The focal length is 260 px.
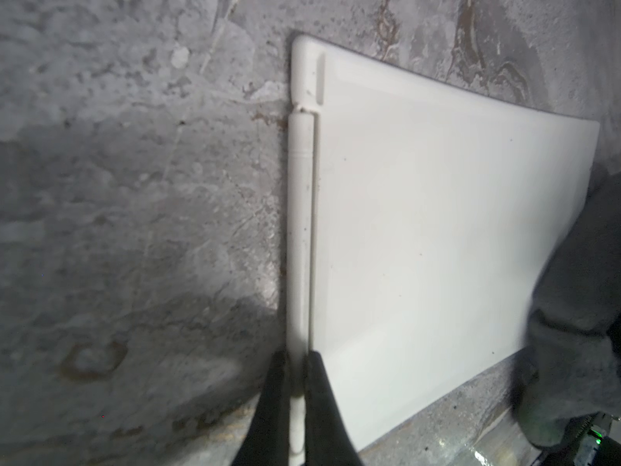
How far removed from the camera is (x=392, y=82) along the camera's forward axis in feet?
0.29

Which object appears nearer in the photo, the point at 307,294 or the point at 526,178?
the point at 307,294

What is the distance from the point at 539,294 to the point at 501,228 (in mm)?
78

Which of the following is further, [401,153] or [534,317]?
[534,317]

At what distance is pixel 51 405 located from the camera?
0.06 meters

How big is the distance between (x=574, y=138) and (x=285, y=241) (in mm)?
196

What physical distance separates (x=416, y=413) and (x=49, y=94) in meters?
0.18

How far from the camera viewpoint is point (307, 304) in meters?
0.08

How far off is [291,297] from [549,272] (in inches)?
7.65

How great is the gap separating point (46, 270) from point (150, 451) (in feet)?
0.18

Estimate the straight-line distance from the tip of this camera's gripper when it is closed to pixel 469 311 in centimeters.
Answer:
9.9

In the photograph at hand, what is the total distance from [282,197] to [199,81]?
34mm

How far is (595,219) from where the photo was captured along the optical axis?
7.31 inches

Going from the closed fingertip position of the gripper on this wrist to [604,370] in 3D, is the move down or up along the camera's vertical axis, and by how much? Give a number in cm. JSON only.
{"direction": "down", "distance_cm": 3.1}

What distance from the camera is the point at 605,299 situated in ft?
0.54

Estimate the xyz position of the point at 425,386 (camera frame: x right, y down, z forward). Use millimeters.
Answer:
(58, 72, 137)

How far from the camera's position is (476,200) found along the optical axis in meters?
0.12

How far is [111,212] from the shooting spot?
0.193ft

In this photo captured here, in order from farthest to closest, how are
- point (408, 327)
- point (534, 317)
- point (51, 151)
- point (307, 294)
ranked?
1. point (534, 317)
2. point (408, 327)
3. point (307, 294)
4. point (51, 151)

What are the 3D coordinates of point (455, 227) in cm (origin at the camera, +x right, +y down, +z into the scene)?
(6.4, -0.2, 12.0)

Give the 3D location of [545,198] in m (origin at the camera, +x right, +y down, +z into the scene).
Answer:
(0.137, -0.019, 0.158)

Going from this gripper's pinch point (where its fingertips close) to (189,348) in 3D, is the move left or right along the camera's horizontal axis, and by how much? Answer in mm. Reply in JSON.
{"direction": "left", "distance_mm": 30}

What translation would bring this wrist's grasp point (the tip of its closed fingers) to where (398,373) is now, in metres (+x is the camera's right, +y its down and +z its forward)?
(0.044, 0.012, 0.025)

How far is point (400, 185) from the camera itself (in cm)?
9.7

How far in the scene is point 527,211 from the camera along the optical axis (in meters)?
0.15

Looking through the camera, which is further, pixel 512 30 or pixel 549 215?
pixel 549 215

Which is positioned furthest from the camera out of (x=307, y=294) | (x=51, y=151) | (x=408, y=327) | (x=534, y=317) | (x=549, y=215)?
(x=534, y=317)
